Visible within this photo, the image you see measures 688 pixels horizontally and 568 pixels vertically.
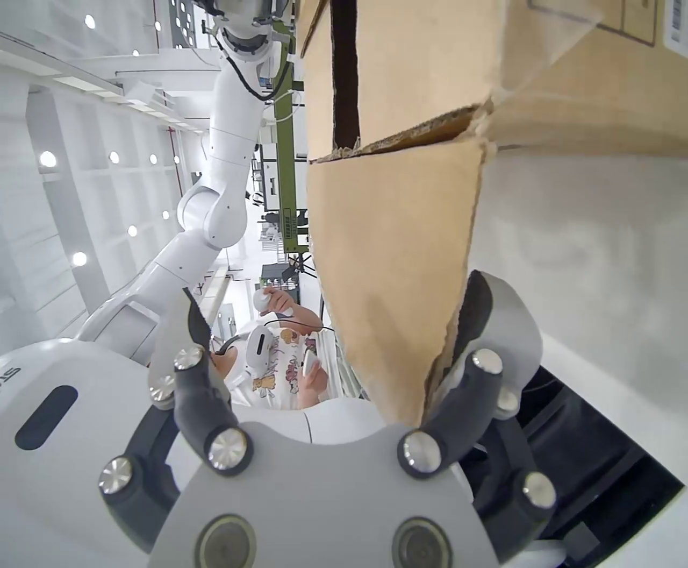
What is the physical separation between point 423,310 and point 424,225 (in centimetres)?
2.7

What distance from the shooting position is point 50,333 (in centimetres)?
338.9

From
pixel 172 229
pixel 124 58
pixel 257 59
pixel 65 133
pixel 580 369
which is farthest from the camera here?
pixel 172 229

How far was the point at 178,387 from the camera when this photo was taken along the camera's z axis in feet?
0.23

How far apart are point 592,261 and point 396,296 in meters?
0.17

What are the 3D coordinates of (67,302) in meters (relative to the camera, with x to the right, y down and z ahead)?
(-4.006, 0.459, 3.687)

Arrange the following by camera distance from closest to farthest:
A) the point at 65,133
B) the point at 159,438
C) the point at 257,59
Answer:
the point at 159,438, the point at 257,59, the point at 65,133

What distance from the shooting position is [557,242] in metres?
0.18

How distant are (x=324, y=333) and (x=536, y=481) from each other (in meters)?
0.76

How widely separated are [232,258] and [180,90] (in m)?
3.55

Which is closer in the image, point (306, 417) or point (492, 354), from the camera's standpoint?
point (492, 354)

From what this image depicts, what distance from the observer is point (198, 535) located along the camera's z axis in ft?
0.14

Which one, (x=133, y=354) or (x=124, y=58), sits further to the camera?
(x=124, y=58)

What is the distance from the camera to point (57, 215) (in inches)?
141.33

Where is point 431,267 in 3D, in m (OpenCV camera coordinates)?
(0.029, -0.002, 0.075)

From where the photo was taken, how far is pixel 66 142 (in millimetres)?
3501

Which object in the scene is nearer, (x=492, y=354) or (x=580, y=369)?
(x=492, y=354)

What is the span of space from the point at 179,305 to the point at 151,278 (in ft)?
1.45

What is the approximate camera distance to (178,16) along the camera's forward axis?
4535mm

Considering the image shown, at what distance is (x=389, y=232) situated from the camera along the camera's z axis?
0.10m

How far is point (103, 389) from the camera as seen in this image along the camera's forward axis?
261 millimetres

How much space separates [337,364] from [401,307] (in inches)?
28.26

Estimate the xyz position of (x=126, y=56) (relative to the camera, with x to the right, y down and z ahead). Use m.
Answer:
(-3.518, -3.720, 4.039)
